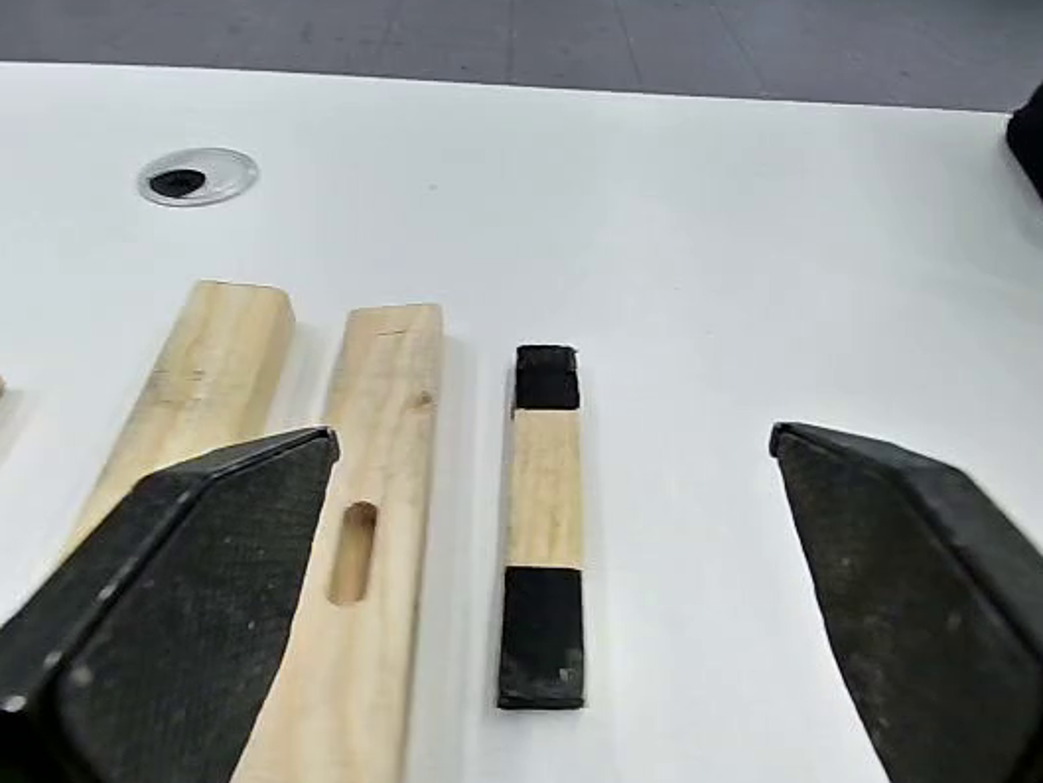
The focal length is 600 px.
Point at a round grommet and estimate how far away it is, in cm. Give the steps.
Position in the image: (194, 176)
Edges: (139, 177), (257, 177)
Size in pixels = 257 - 139 = 118 px
True size ≈ 5.9 cm
Depth = focal length * true size / size in pixels = 600 * 5.9 / 118 = 30.0 cm
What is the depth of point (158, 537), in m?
0.062
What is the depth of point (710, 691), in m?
0.172
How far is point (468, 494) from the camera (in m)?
0.206
